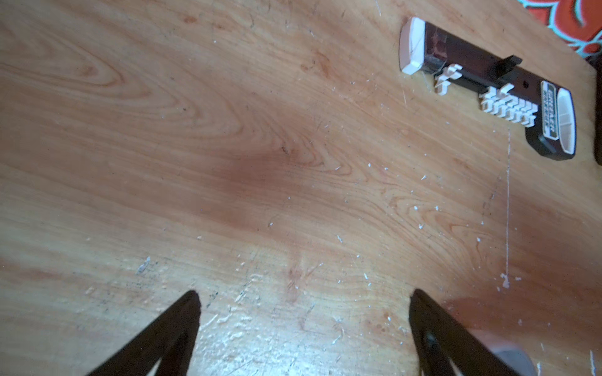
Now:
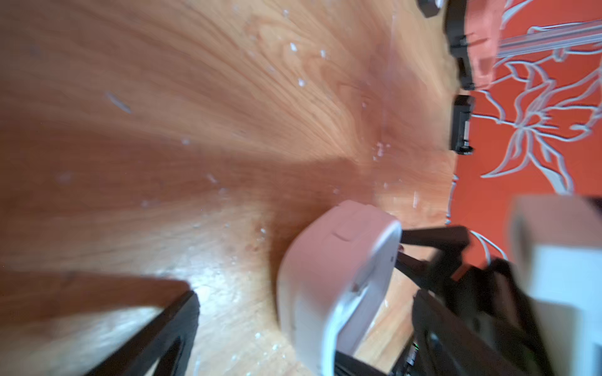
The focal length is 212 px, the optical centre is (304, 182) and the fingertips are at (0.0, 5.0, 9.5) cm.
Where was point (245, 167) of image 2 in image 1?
[382, 273]
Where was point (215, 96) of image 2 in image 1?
[372, 235]
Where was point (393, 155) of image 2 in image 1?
[529, 291]
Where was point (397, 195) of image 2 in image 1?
[546, 342]
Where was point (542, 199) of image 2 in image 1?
out of view
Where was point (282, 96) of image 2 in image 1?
[407, 234]
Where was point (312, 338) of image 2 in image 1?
out of view
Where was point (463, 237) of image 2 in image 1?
out of view
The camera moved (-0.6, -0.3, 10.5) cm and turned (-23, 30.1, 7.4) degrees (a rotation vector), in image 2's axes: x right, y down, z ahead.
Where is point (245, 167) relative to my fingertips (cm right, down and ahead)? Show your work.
Same point in image 1: (382, 273)
Lens distortion: small
Corrected for the turn = (382, 273) rotated by (23, -30.1, -7.4) degrees = (269, 177)
Disparity in x = 269 - 245 = 24 px
Pixels from centre = 269 - 304 = -35 px
Depth = (focal length · move right - pixels from centre · move ahead) / disparity = (212 · (-0.6) - (-35) · 10.5) / 24 = (-127.2 - (-367.5)) / 24 = 240.3 / 24 = 10.0 cm
Right of the camera = (x - centre x) · depth / focal length = (245 - 304) · 10.0 / 212 = -2.8 cm
Down from the camera = (y - centre y) · depth / focal length = (167 - 182) · 10.0 / 212 = -0.7 cm
From the fingertips = (right, down, depth) - fingertips = (-2.8, -0.7, 10.0) - (0.0, 5.0, 9.5) = (-2.8, -5.7, 0.5) cm
Between the fingers? no
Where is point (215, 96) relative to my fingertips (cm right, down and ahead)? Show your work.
Same point in image 1: (372, 235)
Lens distortion: small, but non-square pixels can throw off triangulation
Depth by eye ≈ 8.9 cm
Right of the camera ≈ -3.8 cm
Down from the camera ≈ -3.4 cm
From the fingertips = (right, down, depth) - fingertips = (-3.8, -3.4, 8.9) - (0.0, 5.0, 9.5) = (-3.8, -8.4, -0.6) cm
Between the fingers? no
